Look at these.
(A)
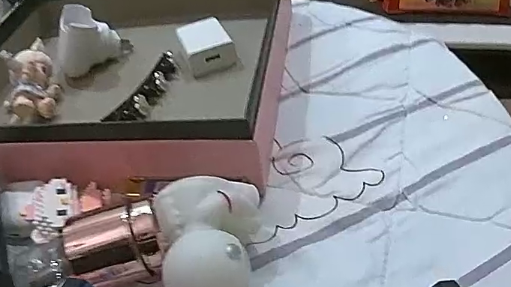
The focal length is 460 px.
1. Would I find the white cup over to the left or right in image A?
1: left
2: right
1
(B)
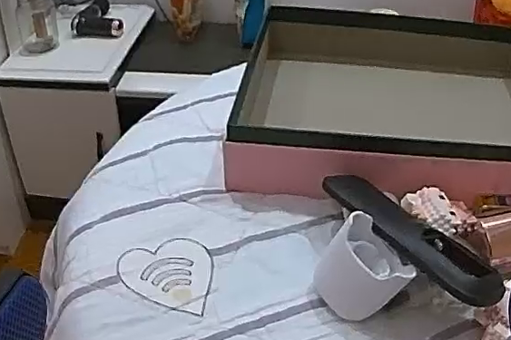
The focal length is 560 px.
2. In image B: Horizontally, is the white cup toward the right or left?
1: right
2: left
1
